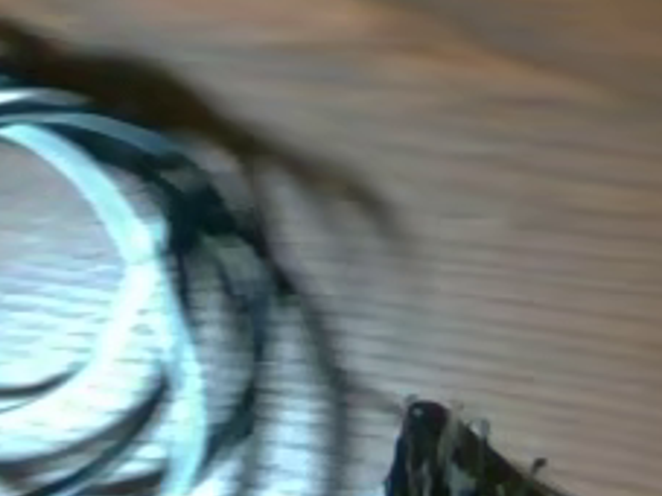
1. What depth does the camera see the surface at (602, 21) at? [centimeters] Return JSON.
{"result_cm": 18.6}
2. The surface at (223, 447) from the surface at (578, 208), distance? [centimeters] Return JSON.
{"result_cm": 8.9}
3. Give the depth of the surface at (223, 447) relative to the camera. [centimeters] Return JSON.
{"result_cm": 21.1}
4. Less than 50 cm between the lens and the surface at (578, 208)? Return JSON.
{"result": true}
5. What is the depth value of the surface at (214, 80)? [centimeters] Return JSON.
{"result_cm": 19.0}
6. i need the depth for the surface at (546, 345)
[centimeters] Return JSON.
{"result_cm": 20.3}
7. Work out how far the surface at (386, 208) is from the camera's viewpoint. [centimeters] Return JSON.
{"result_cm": 19.6}
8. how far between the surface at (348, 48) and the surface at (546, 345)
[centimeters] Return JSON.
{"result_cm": 7.2}
